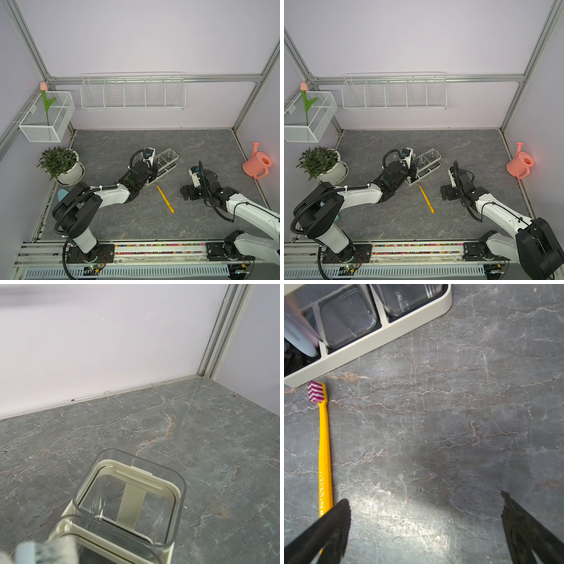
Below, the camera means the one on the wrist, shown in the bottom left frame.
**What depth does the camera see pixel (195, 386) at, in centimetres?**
66.7 centimetres

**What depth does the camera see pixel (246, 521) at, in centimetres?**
36.1 centimetres

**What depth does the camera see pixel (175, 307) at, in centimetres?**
61.3 centimetres

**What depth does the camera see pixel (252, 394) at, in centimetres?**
70.9 centimetres

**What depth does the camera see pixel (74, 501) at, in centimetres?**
19.0 centimetres

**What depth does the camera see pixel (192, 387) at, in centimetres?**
65.8 centimetres

